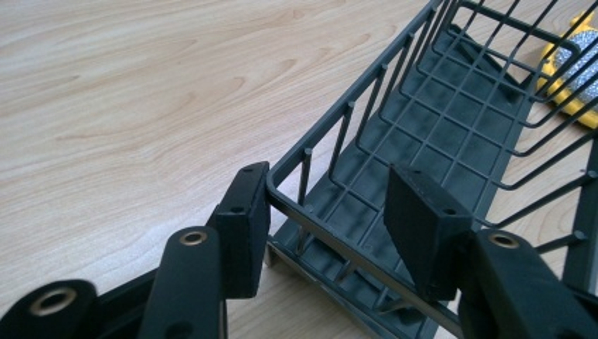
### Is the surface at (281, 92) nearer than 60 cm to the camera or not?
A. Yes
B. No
A

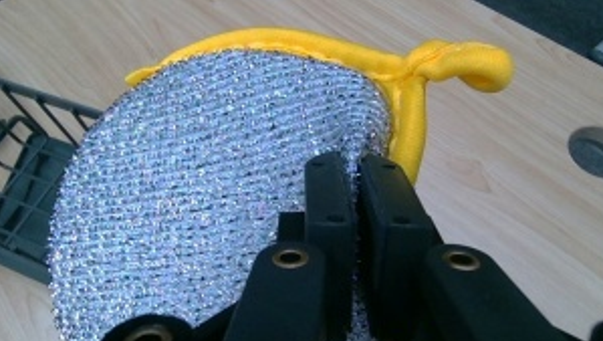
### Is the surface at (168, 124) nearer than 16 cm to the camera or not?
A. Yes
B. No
A

